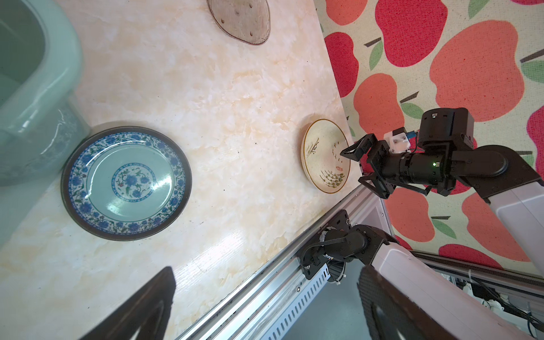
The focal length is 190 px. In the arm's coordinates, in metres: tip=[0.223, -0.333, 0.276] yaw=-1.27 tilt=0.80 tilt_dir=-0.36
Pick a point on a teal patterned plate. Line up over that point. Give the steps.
Teal patterned plate: pixel (125, 182)
Spot straight below the gripper: (179, 220)
Offset right in the picture ≈ -0.077 m
Offset up in the picture ≈ 0.055 m
Picture right, in the arm's axes = (cos(yaw), sin(yaw)) = (cos(-1.27), sin(-1.27)) = (0.296, -0.955)
Picture up, in the arm's axes = (-sin(yaw), cos(yaw)) = (0.955, 0.296)
Move = offset right × picture right + offset up × picture up = -0.077 × (0.296, -0.955) + 0.055 × (0.955, 0.296) = (0.030, 0.090) m
New position = tip + move = (0.223, -0.333) + (0.030, 0.090) = (0.253, -0.243) m
Distance to move = √(0.030² + 0.090²) = 0.095 m
Lined up already (within 0.02 m)? 0.095 ≥ 0.02, so no
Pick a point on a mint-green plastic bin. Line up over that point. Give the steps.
Mint-green plastic bin: pixel (51, 112)
Spot straight below the gripper: (179, 220)
Offset right in the picture ≈ -0.104 m
Offset up in the picture ≈ 0.084 m
Picture right, in the arm's axes = (cos(yaw), sin(yaw)) = (cos(-1.27), sin(-1.27)) = (0.296, -0.955)
Picture up, in the arm's axes = (-sin(yaw), cos(yaw)) = (0.955, 0.296)
Move = offset right × picture right + offset up × picture up = -0.104 × (0.296, -0.955) + 0.084 × (0.955, 0.296) = (0.049, 0.124) m
New position = tip + move = (0.223, -0.333) + (0.049, 0.124) = (0.272, -0.209) m
Distance to move = √(0.049² + 0.124²) = 0.133 m
Lined up already (within 0.02 m)? 0.133 ≥ 0.02, so no
